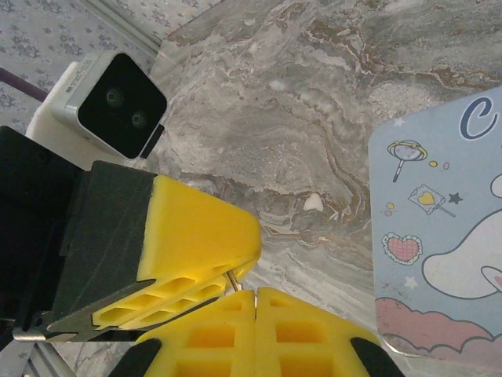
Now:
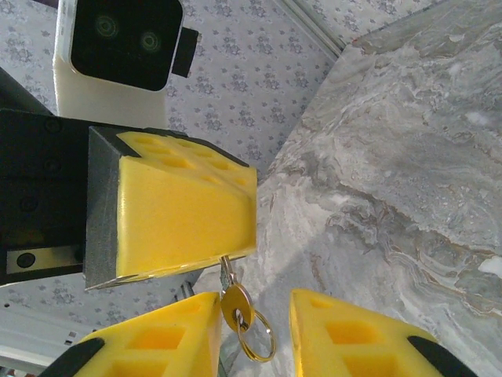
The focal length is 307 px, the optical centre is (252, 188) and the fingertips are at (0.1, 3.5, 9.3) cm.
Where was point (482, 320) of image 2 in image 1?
[314, 250]
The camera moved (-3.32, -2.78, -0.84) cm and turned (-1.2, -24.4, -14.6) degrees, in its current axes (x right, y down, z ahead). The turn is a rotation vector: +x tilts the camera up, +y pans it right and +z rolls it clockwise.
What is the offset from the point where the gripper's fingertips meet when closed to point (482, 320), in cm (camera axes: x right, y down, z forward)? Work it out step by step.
Same point in image 1: (314, 250)
Lens distortion: small, but the shift is too small to rely on once the turn is undone
Estimated depth ≈ 24.0 cm
Right of the camera ≈ 18.3 cm
Down from the camera ≈ 10.4 cm
From the fingertips = (right, down, depth) - fingertips = (18.3, 10.4, 24.0) - (0.1, 3.5, 9.3) = (18.2, 6.9, 14.7) cm
Between the fingers? no
